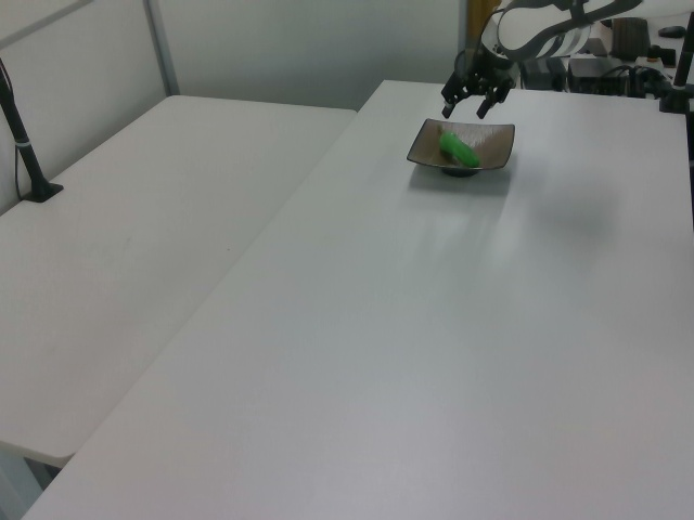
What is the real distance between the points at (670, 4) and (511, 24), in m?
0.243
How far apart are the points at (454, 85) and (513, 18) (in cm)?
23.1
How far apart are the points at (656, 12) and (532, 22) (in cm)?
18.5
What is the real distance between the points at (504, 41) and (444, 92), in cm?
23.6
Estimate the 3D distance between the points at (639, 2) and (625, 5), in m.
0.020
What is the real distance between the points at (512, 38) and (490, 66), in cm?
17.6
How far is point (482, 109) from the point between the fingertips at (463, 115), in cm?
4.5
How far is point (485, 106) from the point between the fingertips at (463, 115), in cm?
5.0
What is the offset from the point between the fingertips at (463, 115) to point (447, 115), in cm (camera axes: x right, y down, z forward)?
-4.0, 0.7, -3.1
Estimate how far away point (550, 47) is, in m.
1.129
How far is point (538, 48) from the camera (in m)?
1.106
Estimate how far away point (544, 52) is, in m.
1.137
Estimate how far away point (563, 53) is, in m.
1.178
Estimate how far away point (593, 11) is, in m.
1.020
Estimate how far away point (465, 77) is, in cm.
132.3
